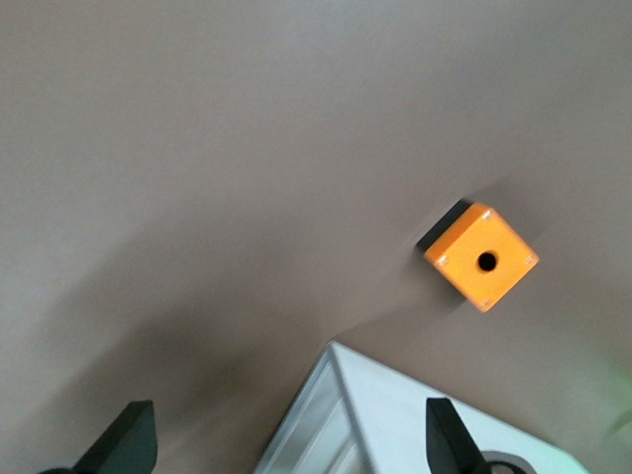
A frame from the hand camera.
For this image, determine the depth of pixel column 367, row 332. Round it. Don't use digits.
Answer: twenty inches
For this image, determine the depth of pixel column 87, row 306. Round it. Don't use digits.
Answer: eighteen inches
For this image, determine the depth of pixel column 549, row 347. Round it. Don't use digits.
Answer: twenty-one inches
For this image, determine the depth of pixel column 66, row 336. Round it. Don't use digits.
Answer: nineteen inches
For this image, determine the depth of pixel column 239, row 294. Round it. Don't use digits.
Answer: nineteen inches
